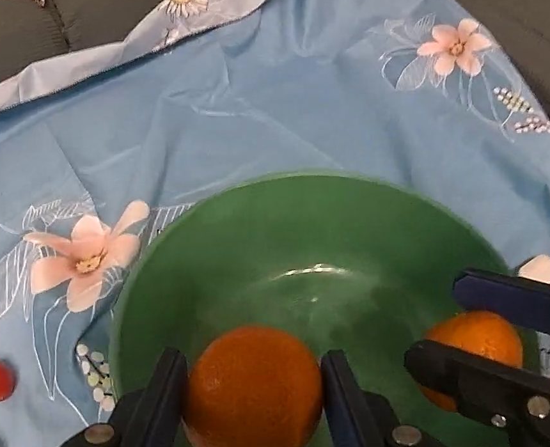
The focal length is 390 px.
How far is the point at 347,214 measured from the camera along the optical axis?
249 millimetres

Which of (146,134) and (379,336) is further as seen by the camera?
(146,134)

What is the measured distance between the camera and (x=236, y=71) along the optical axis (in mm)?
475

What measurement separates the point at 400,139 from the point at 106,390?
0.373m

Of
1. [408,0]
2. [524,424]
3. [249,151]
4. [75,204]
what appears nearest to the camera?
[524,424]

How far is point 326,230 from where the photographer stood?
256 millimetres

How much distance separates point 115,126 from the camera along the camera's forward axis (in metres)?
0.400

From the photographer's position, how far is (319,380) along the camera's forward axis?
105mm

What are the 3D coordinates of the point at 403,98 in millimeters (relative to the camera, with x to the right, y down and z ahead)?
(173, -170, 491)

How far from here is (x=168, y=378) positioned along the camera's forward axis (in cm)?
9.4

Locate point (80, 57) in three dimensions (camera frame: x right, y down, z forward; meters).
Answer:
(-0.247, -0.221, 0.430)

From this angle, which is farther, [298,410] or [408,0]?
[408,0]

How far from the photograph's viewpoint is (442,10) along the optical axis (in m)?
0.519

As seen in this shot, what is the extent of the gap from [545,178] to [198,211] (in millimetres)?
360

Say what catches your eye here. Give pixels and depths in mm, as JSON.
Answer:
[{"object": "blue flowered cloth", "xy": [257, 99], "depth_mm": 449}, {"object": "green bowl", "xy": [320, 214], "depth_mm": 250}]

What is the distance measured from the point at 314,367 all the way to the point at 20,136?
0.465 metres

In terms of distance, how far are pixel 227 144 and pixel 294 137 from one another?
0.226 ft

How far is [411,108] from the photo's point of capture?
47.3 cm
